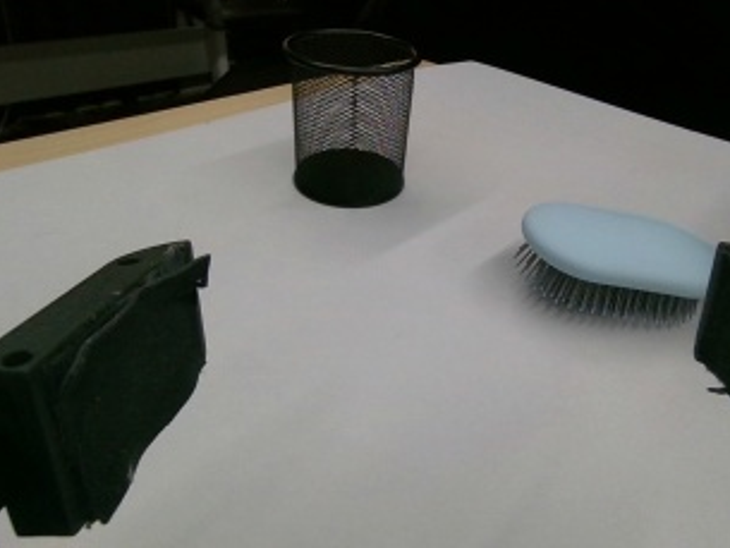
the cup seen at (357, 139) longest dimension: 127 mm
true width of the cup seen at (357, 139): 74 mm
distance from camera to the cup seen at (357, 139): 335 mm
